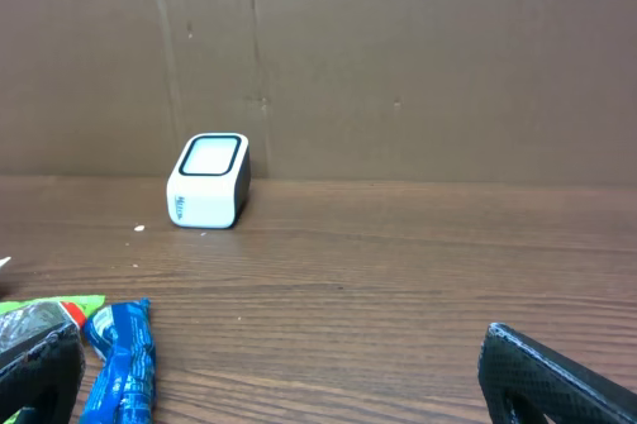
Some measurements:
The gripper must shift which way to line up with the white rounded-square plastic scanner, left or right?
Left
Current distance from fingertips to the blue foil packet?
Around 0.251 m
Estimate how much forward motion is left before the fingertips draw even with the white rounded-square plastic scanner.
Around 0.410 m
